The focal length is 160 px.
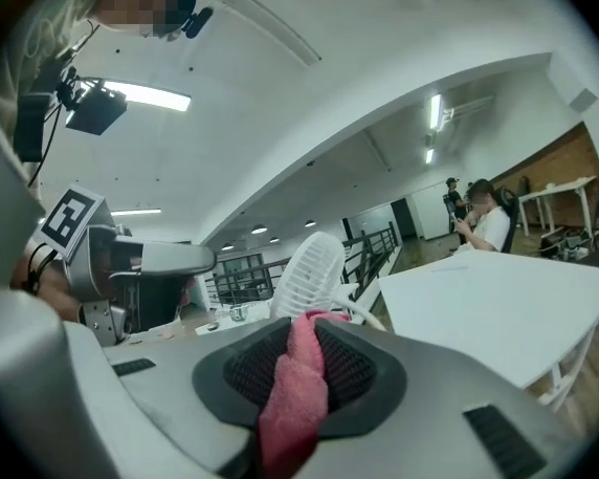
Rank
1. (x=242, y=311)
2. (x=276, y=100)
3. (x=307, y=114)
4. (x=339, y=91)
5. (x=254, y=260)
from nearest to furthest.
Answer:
(x=242, y=311) → (x=339, y=91) → (x=307, y=114) → (x=276, y=100) → (x=254, y=260)

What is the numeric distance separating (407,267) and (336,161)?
10.952 ft

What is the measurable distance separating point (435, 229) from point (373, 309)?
14.885ft

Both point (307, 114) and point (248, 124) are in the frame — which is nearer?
point (307, 114)

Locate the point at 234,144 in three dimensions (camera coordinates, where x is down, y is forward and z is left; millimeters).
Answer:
(-1856, 2692, 1295)

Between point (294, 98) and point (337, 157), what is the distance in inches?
99.89

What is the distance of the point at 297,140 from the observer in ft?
5.75

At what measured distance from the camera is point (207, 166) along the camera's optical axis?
127.09 inches

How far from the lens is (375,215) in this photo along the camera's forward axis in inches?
214.54

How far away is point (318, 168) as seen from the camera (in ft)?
14.07

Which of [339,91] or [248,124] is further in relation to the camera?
[248,124]

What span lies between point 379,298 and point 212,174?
14.271 ft

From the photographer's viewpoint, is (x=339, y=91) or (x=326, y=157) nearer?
(x=339, y=91)

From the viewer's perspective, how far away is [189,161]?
288.6 centimetres

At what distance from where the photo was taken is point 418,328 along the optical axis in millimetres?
303

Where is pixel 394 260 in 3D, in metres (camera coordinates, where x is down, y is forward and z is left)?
(0.564, 3.760, -2.503)

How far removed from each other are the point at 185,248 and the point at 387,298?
0.64m

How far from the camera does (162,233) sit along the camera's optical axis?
376.6cm

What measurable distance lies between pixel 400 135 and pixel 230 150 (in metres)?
4.19

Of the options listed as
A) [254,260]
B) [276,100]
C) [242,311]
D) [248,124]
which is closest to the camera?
[242,311]

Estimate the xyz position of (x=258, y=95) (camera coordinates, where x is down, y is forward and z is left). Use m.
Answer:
(-2.230, 1.909, 0.669)

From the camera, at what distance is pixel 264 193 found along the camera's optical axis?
2.48 metres

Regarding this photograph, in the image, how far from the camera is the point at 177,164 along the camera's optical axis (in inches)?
110.19
